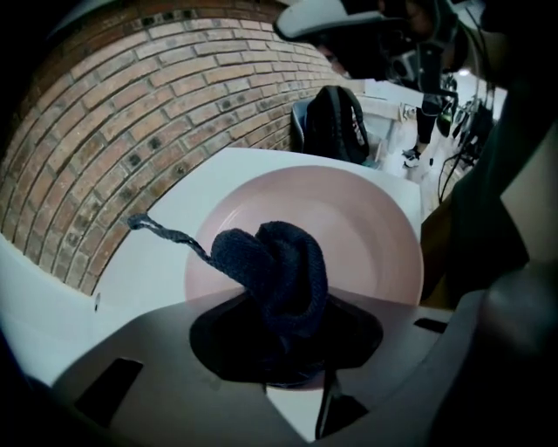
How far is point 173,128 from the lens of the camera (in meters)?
0.288

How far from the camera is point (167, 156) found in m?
0.316

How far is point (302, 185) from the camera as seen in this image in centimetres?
20.3

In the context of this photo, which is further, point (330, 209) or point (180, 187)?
point (180, 187)

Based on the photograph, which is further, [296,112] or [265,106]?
[296,112]

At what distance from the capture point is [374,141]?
4.034 ft

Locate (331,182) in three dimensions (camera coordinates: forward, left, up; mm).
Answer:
(185, -75, 60)

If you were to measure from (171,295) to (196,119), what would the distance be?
50.7cm

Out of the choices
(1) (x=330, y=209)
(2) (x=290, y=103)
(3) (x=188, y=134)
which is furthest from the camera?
(2) (x=290, y=103)

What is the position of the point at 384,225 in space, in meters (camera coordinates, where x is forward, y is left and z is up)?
(0.137, -0.125, -0.003)

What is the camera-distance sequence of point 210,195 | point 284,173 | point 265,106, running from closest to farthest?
point 284,173 < point 210,195 < point 265,106

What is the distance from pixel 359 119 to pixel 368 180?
2.266 feet

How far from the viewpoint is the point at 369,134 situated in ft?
3.928

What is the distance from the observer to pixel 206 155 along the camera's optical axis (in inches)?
16.47

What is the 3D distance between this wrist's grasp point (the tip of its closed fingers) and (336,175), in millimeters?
161

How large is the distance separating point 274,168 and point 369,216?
212 millimetres

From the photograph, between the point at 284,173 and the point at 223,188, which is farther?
the point at 223,188

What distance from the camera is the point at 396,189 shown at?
0.175m

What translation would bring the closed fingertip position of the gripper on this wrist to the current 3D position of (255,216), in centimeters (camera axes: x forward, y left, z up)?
(9.1, 4.7, 6.3)

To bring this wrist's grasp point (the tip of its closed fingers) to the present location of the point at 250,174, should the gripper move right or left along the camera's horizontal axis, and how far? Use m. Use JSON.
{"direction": "left", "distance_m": 0.078}

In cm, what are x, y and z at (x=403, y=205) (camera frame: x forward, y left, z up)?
(15.6, -18.3, 2.7)

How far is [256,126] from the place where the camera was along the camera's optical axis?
1.715 feet

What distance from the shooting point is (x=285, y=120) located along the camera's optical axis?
0.633m

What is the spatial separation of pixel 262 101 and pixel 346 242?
0.690 meters

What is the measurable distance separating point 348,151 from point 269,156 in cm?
64.2

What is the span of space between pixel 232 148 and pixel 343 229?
0.467 m

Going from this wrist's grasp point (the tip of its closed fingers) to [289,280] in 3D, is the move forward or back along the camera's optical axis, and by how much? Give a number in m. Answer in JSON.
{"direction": "back", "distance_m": 0.038}
